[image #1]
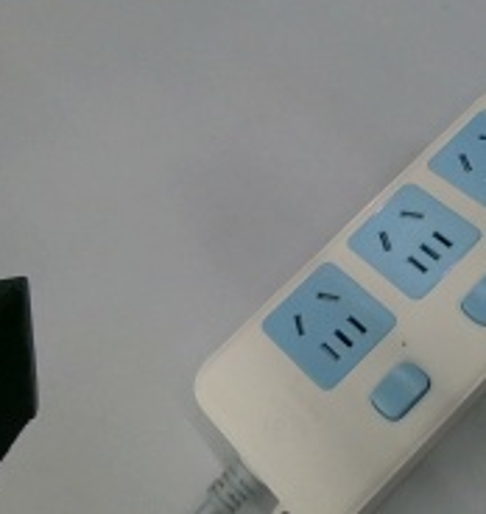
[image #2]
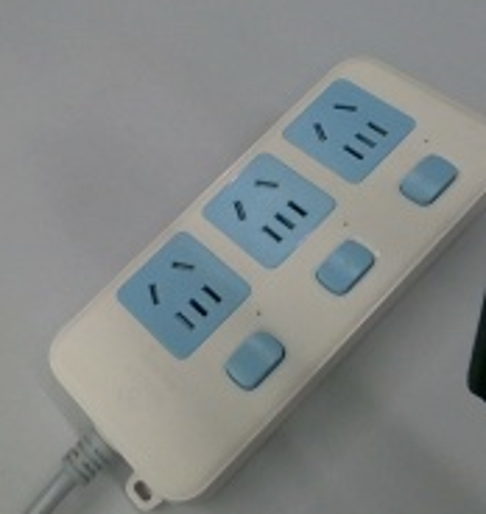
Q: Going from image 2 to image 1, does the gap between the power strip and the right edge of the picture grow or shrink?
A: shrink
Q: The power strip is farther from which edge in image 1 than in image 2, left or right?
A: left
